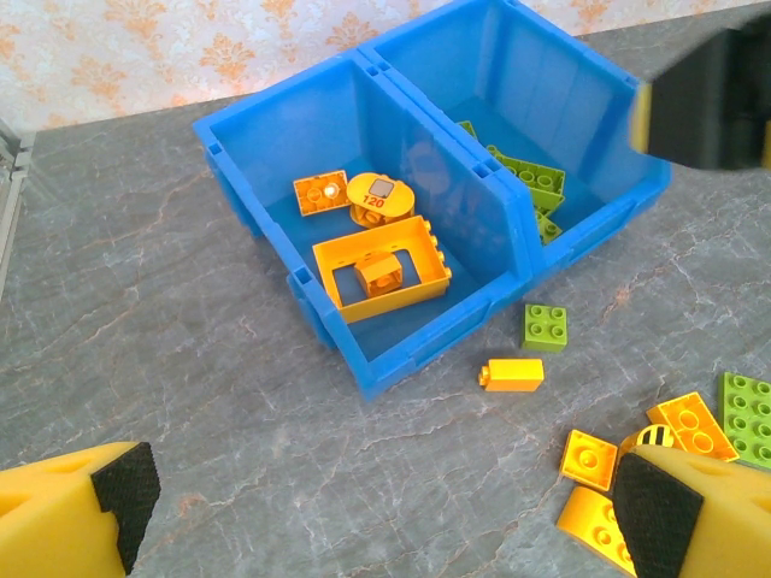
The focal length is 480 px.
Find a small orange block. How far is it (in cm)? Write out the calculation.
Location: (512, 377)
Endpoints: (478, 375), (543, 375)
Size in the image = 543 - 478 = 65 px
Real size: about 4.6 cm
Depth = focal length * real size / size in the image = 480 * 4.6 / 65 = 34.0 cm
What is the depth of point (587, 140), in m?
0.42
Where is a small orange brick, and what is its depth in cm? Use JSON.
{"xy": [380, 275], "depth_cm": 38.1}
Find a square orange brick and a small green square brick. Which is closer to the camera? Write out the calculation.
Square orange brick: at (319, 194), depth: about 43.8 cm
Small green square brick: at (545, 326), depth: about 37.1 cm
Compare the depths: 37.1 < 43.8
Closer: small green square brick
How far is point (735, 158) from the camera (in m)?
0.21
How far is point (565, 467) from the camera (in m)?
0.33
